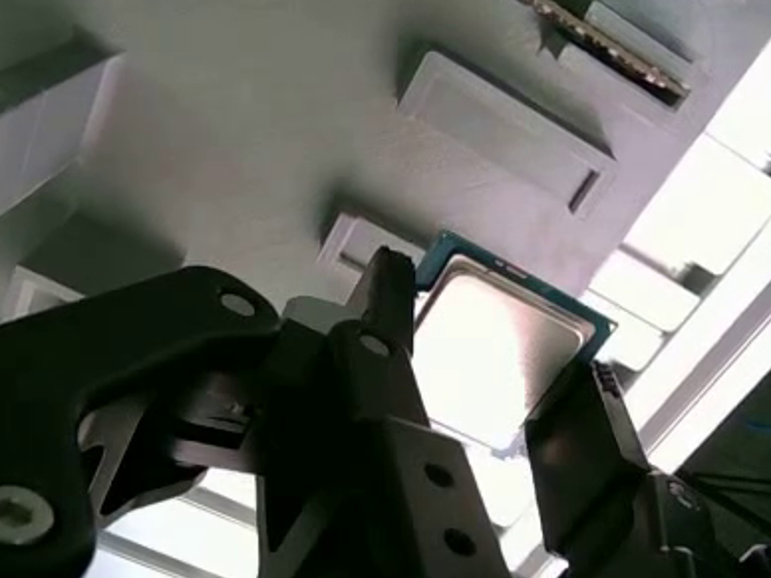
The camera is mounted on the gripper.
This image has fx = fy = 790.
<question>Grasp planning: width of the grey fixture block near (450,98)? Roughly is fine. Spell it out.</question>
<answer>Sixteen millimetres</answer>
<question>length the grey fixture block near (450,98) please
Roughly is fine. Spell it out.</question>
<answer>Fifty-eight millimetres</answer>
